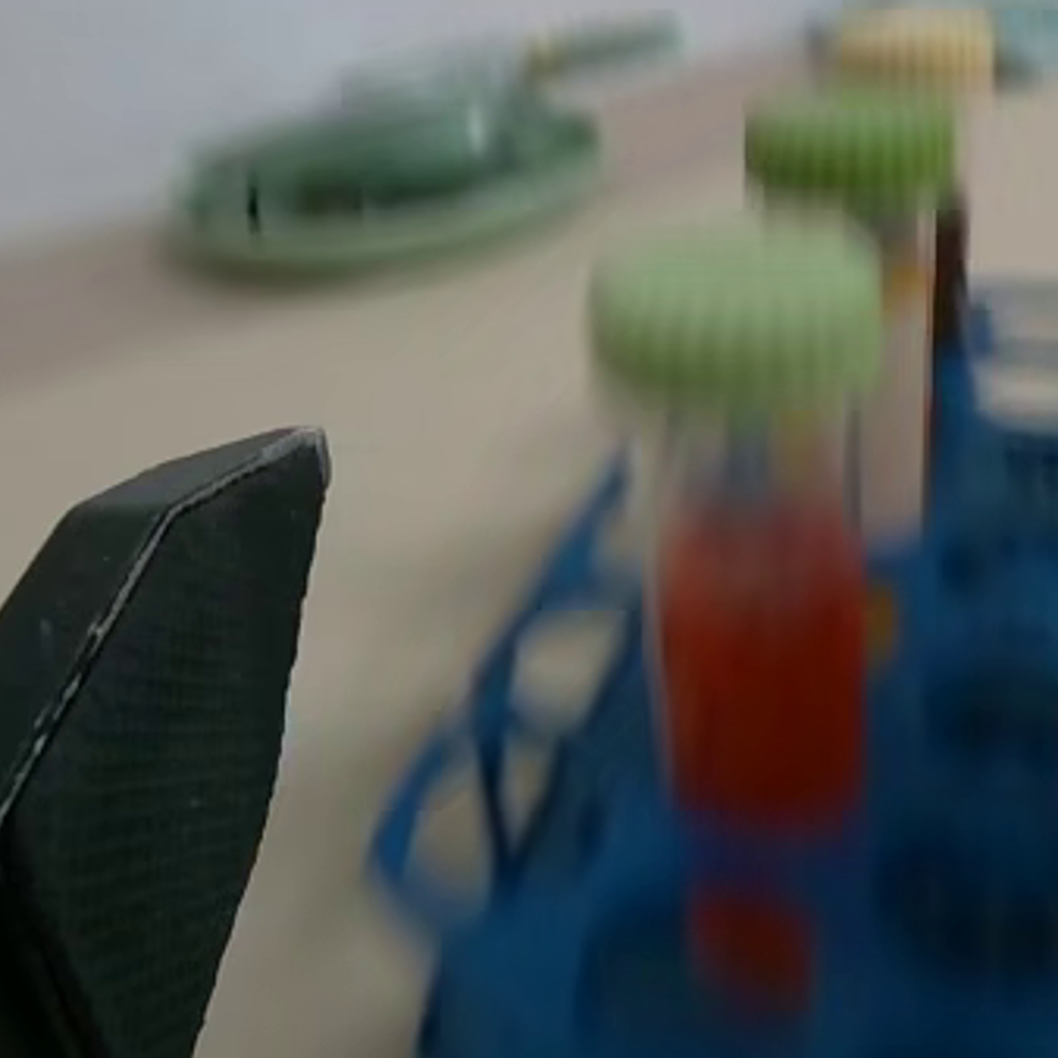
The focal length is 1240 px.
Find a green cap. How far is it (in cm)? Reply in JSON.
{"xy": [743, 314], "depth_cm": 13.0}
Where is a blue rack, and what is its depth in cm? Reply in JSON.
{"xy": [950, 893], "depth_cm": 14.9}
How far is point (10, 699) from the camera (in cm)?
6.1
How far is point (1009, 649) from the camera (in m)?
0.187
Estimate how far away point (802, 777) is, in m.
0.156
